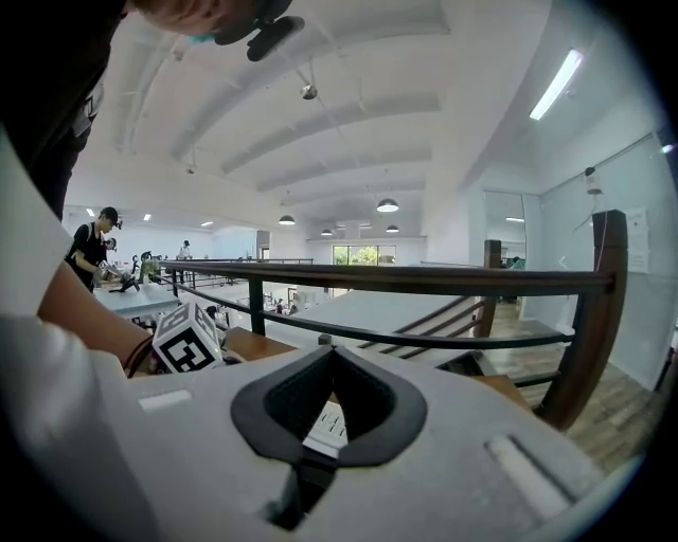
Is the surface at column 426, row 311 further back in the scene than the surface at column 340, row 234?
no
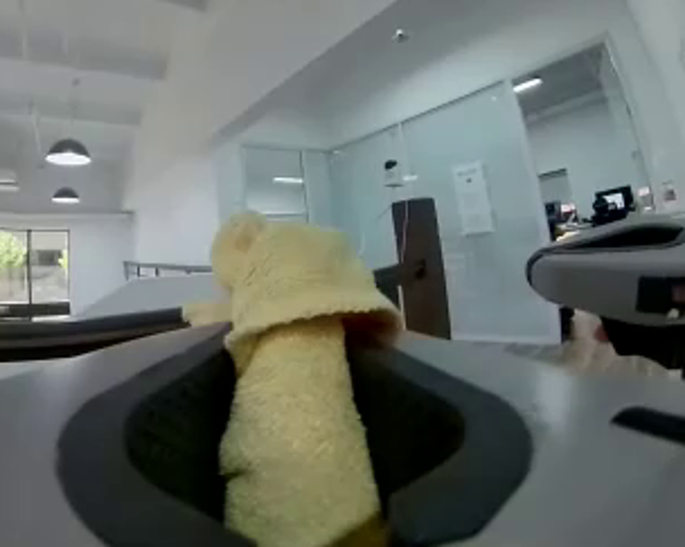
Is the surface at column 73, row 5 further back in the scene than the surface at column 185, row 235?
no
